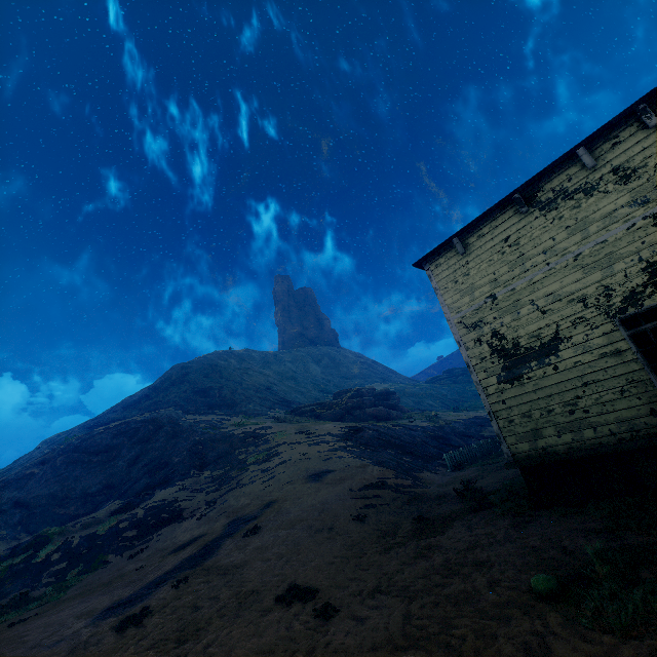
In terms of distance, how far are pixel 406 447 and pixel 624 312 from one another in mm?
17682

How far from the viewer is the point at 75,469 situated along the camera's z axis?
25.5 metres

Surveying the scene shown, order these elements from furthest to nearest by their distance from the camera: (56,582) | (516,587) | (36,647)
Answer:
(56,582)
(36,647)
(516,587)

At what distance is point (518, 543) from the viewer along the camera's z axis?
595 centimetres

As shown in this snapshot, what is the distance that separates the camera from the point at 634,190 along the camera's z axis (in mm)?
6773

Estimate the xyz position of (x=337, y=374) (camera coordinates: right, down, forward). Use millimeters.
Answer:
(1984, 10386, 74688)

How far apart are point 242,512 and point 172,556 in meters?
2.78

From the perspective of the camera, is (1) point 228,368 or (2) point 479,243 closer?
(2) point 479,243

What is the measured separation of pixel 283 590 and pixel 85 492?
83.3 feet

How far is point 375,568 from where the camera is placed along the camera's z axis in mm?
6715

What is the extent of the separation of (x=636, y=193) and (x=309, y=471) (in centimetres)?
1505

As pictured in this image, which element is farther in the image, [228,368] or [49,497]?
[228,368]

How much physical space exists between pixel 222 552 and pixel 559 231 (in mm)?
12693

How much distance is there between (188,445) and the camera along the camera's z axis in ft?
82.2

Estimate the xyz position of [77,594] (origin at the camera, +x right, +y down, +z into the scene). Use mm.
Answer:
(-8673, 9205, 11352)

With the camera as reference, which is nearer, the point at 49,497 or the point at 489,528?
the point at 489,528

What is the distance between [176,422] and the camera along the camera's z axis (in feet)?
97.1

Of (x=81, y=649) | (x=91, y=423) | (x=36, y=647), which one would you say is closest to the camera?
(x=81, y=649)

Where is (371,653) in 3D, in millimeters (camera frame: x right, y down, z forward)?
(504, 3846, 3889)

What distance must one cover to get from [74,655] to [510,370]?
35.8 feet

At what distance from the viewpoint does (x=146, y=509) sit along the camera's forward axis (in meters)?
17.7

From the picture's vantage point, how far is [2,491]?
24141 millimetres

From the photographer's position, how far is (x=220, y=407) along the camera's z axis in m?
37.9
